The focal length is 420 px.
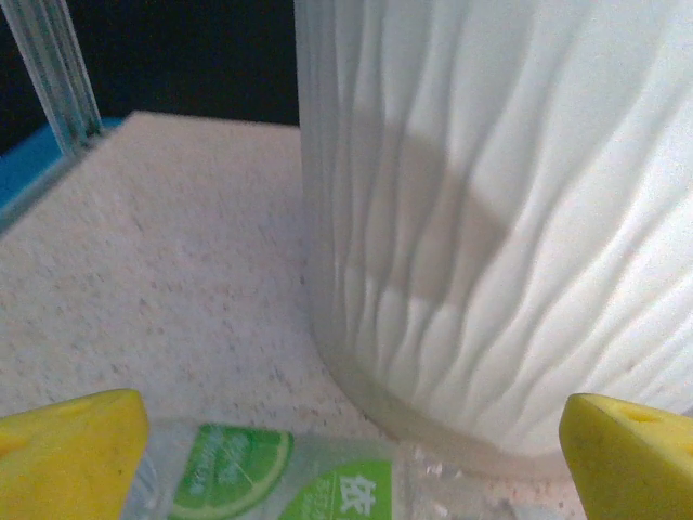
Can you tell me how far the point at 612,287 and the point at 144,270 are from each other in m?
0.274

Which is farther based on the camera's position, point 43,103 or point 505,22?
point 43,103

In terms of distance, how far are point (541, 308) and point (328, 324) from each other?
114 millimetres

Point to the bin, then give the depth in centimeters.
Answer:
(487,217), 10.8 centimeters

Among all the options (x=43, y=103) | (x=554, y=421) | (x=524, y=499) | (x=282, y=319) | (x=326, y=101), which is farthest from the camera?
(x=43, y=103)

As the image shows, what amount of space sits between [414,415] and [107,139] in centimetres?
40.2

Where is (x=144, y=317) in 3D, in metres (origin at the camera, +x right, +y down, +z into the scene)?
(-0.124, 0.036, 0.257)

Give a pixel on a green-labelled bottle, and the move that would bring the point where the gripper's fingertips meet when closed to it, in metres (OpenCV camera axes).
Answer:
(325, 483), offset (-0.008, 0.041, 0.047)

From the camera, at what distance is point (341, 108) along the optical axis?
0.415 feet

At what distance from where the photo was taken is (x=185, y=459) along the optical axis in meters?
0.143

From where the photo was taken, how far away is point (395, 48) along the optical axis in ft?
0.329

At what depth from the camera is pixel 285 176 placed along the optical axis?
395mm

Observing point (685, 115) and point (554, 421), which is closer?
point (685, 115)

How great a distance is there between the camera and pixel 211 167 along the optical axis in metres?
0.394

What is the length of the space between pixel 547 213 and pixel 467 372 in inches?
2.82

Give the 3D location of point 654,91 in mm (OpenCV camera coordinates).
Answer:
(56, -31, 76)

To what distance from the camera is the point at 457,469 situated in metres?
0.202

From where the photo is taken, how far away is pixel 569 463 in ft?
0.297

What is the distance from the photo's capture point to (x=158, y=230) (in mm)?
320
